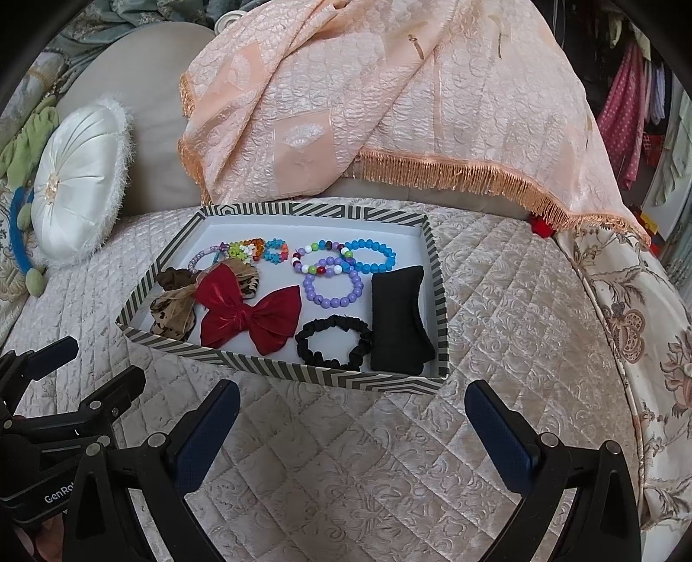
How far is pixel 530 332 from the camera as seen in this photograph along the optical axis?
0.251m

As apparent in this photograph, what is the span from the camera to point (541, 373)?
21.8 centimetres

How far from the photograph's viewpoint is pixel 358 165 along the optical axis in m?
0.375

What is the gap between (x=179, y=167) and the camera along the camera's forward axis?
1.347 ft

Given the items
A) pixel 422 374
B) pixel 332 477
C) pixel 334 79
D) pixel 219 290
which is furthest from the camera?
pixel 334 79

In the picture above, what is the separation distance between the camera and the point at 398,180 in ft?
1.265

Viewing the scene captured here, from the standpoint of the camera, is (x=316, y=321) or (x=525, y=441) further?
(x=316, y=321)

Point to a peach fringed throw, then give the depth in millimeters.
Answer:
(389, 108), 308 millimeters

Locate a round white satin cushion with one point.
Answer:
(78, 186)

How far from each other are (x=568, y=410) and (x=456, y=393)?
0.134m

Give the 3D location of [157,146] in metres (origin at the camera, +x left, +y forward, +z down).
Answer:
(0.397, 0.370, -0.333)

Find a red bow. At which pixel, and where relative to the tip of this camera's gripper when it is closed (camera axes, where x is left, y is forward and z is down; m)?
(251, 316), offset (0.091, 0.105, -0.028)

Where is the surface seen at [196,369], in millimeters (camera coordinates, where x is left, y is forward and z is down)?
(146, 220, 60)

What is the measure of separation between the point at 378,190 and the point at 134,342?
1.377 ft

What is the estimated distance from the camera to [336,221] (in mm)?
349

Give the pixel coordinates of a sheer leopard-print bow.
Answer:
(173, 311)

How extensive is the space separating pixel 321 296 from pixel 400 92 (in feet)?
1.048

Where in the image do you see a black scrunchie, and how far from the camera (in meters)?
(333, 342), 0.243 meters

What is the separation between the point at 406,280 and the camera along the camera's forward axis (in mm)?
246

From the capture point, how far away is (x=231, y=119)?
12.42 inches

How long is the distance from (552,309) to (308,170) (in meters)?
0.405

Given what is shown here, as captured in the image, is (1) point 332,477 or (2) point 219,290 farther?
(2) point 219,290

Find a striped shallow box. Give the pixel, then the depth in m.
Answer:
(303, 372), 0.196 m
